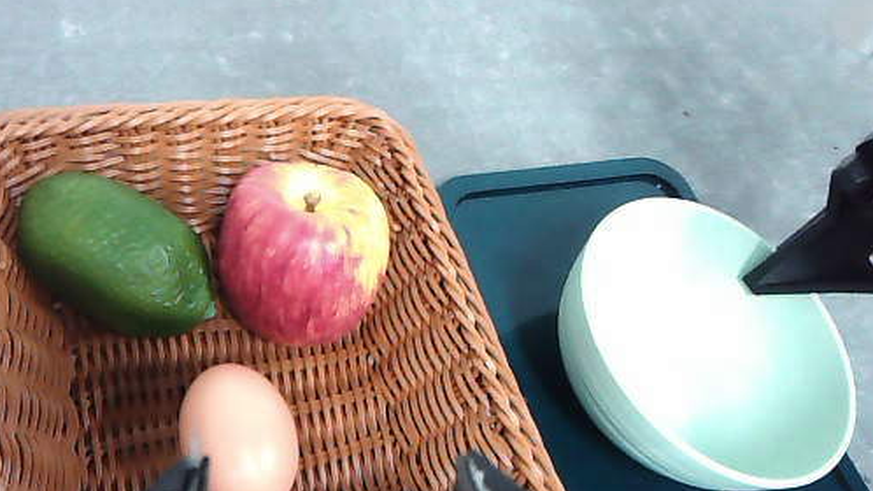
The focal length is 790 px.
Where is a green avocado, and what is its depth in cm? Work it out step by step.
Pixel: (109, 251)
Edge pixels: (23, 199), (215, 314)
Apparent size = √((215 - 23)² + (314 - 199)²) = 224 px
True size ≈ 8.7 cm
Depth = focal length × true size / apparent size = 790 × 8.7 / 224 = 30.7 cm
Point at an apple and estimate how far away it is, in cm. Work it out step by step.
Pixel: (304, 248)
Edge pixels: (286, 342), (319, 166)
Apparent size = √((319 - 286)² + (342 - 166)²) = 179 px
True size ≈ 7.4 cm
Depth = focal length × true size / apparent size = 790 × 7.4 / 179 = 32.7 cm
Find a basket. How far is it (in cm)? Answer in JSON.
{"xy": [65, 405], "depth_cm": 31.2}
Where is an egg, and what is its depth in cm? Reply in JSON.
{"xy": [237, 419], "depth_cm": 29.1}
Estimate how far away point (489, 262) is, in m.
0.417
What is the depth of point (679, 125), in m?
0.512
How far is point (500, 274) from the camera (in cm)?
41.5
